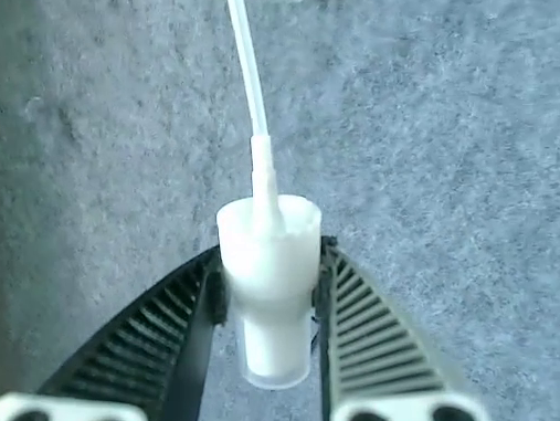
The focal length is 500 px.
Query: Tell me whether the spot at 208,101 is closer to the camera than the spot at 158,241. Answer in JSON.
Result: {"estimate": true}
Query: Tell me whether the spot at 371,188 is closer to the camera than the spot at 126,136. Answer in JSON.
Result: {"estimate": true}
Query: Tell me whether the spot at 192,125 is closer to the camera than the spot at 534,297. Answer in JSON.
Result: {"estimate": false}
Query: Can you tell how far the spot at 281,95 is from the camera? [centimetres] A rough figure will do. Answer in JSON.
Result: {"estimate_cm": 26}
